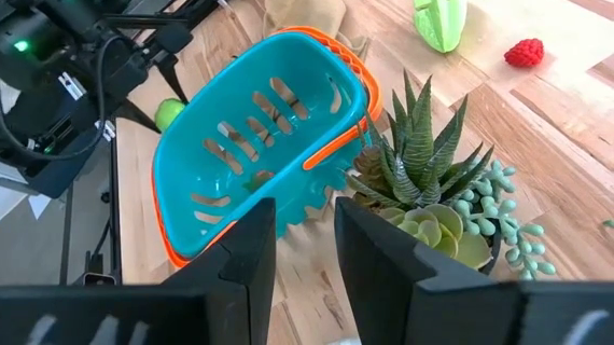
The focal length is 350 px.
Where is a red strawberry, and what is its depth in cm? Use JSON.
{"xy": [524, 55], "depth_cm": 29.1}
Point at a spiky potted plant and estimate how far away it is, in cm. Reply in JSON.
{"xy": [433, 194], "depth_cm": 21.3}
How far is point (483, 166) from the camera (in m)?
0.201
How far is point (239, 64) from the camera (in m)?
0.360
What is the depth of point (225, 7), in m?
0.641
